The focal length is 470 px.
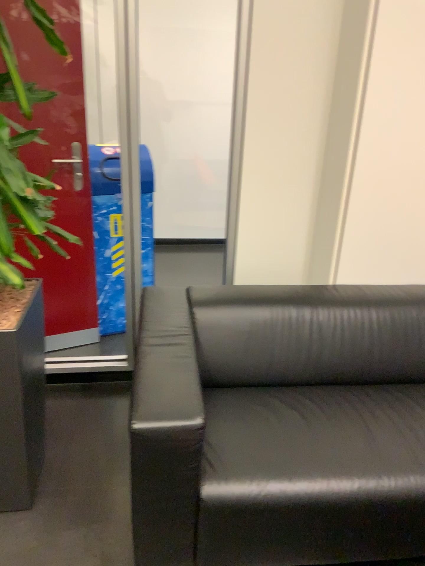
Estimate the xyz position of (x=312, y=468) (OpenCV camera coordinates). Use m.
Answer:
(0.28, 0.54, 1.33)

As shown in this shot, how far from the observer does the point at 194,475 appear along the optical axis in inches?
48.6

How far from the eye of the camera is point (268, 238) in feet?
7.09

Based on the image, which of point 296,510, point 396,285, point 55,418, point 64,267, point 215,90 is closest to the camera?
point 296,510

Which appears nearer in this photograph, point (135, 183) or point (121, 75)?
point (121, 75)

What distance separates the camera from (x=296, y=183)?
210 cm

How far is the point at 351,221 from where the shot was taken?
191 centimetres

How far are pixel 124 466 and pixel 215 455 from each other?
65cm

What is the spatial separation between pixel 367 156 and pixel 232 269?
0.76 metres

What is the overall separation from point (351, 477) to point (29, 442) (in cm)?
105

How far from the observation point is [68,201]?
2.41 meters

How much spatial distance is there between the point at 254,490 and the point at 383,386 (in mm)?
736

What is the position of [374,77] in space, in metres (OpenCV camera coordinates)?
(0.59, -0.72, 1.71)

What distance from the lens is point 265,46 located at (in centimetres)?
186

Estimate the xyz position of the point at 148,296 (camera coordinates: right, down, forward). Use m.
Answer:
(-0.24, 0.07, 1.76)

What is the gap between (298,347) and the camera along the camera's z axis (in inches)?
70.2

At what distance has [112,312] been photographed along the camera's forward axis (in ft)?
8.82

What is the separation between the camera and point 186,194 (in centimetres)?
427

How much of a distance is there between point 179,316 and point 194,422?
1.81 feet

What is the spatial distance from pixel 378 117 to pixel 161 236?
2817 mm

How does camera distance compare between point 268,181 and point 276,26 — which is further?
point 268,181

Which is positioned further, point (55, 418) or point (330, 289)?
point (55, 418)

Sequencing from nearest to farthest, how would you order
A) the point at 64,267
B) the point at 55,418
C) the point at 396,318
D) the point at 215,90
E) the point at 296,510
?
the point at 296,510 < the point at 396,318 < the point at 55,418 < the point at 64,267 < the point at 215,90
